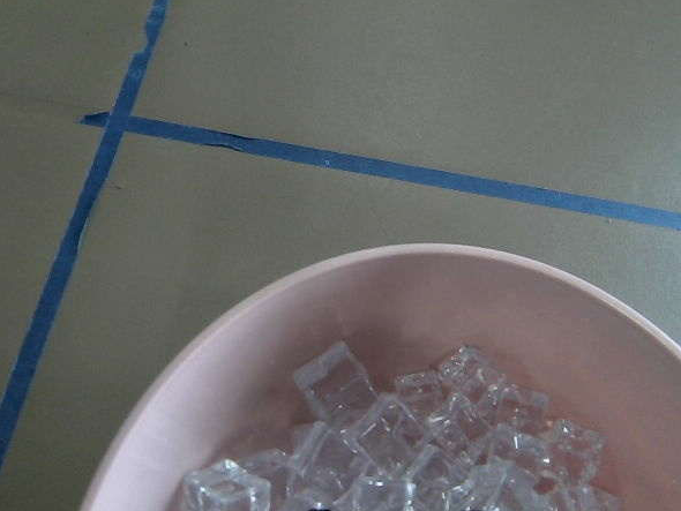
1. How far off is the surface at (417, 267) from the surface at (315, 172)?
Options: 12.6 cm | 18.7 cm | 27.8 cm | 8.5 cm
12.6 cm
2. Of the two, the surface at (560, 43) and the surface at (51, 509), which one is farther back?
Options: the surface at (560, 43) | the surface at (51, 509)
the surface at (560, 43)
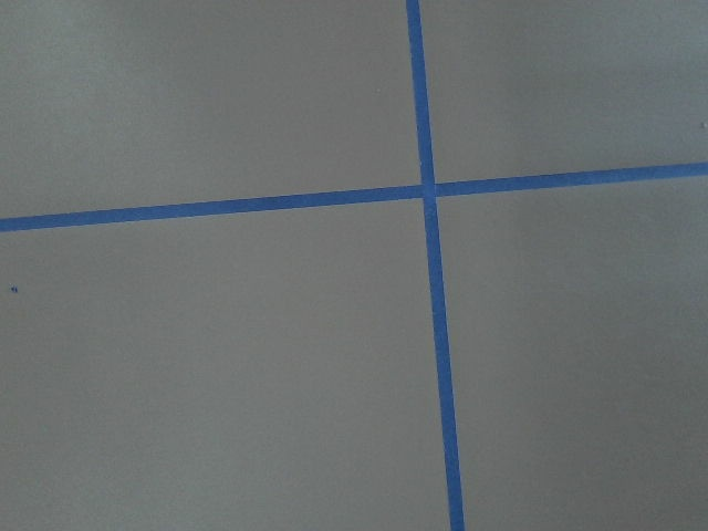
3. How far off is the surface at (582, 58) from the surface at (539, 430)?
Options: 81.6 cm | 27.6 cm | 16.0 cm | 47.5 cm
27.6 cm
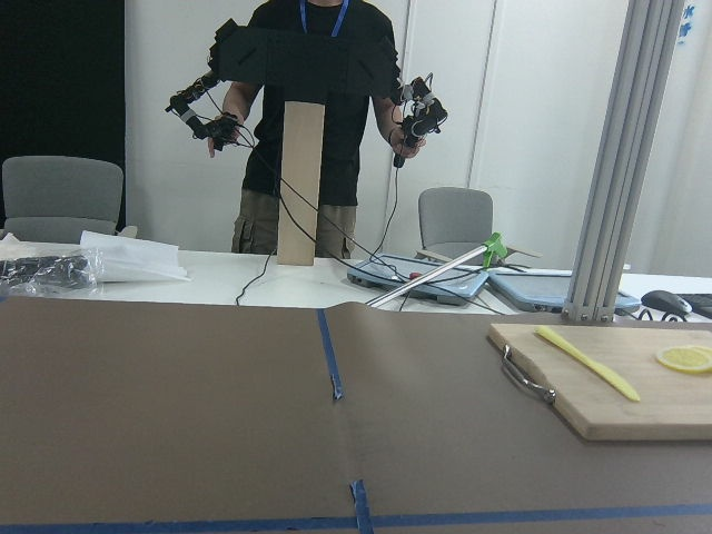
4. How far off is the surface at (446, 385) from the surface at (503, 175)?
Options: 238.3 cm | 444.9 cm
238.3 cm
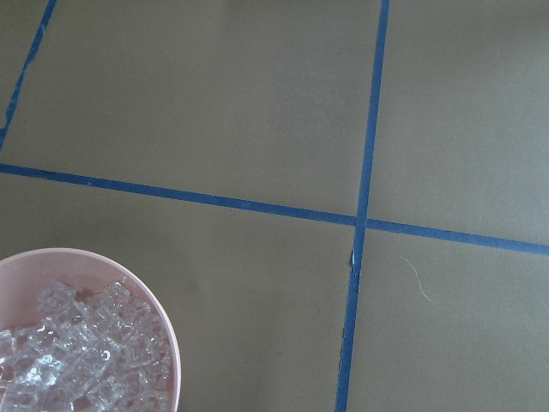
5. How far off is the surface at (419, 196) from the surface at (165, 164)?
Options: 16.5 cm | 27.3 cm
27.3 cm
